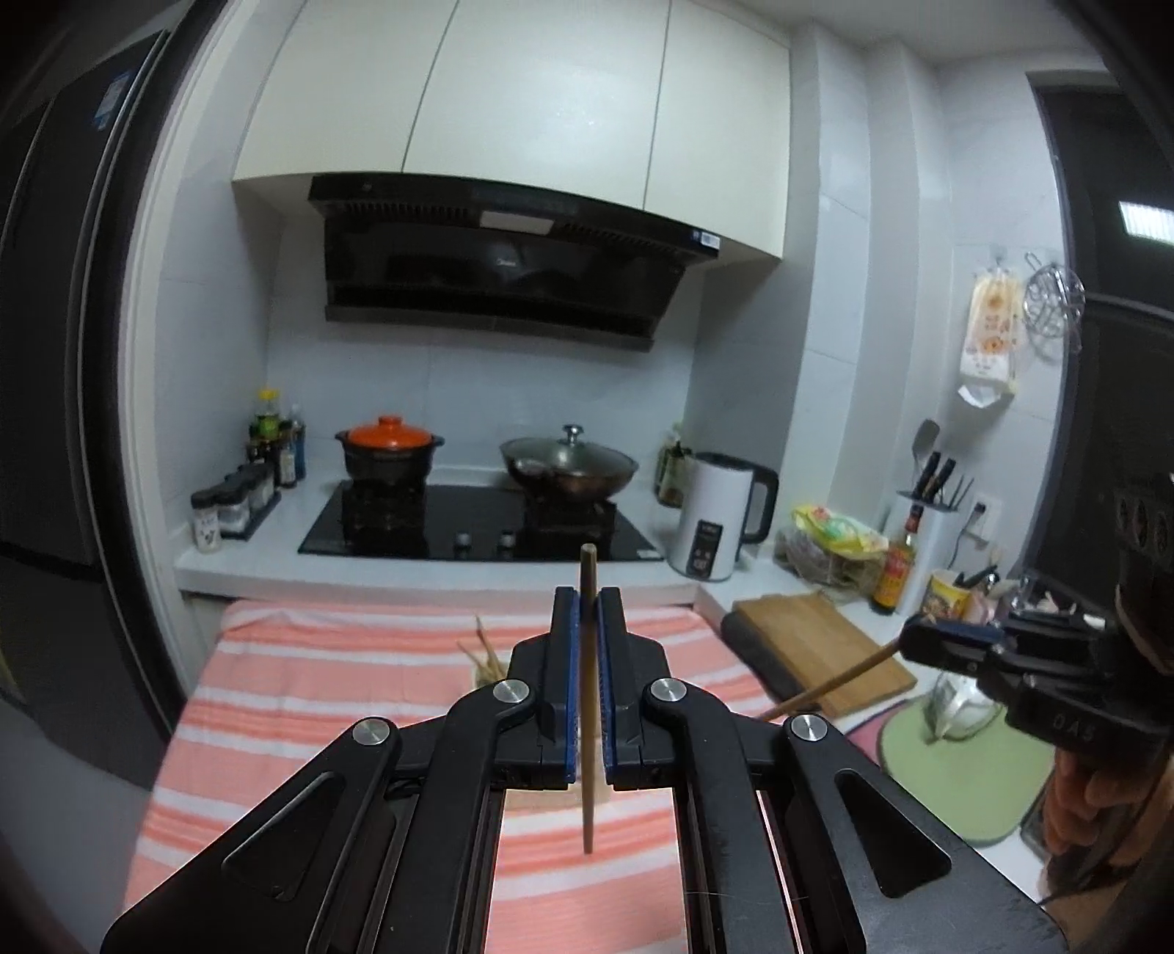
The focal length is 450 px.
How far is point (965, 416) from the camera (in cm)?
77.9
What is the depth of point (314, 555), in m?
0.74
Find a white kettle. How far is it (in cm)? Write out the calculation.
Location: (711, 534)
Opposite edges: (710, 580), (740, 458)
Apparent size = sqrt((740 - 710)^2 + (580 - 458)^2) = 126 px
Physical size: about 25.0 cm
Distance from the camera = focal length * physical size / apparent size = 450 * 25.0 / 126 = 89.3 cm
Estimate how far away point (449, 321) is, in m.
1.14
